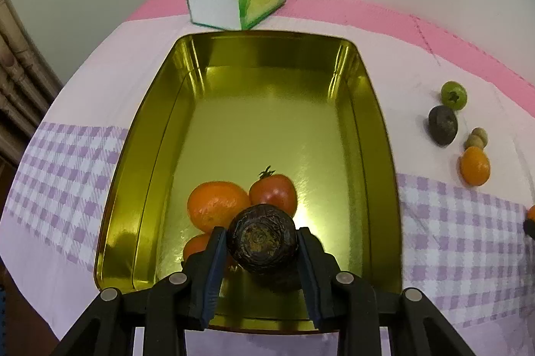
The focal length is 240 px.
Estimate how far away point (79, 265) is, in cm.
14.7
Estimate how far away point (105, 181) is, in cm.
18.2
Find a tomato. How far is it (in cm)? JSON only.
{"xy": [274, 190], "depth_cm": 14.8}
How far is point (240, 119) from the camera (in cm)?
20.6
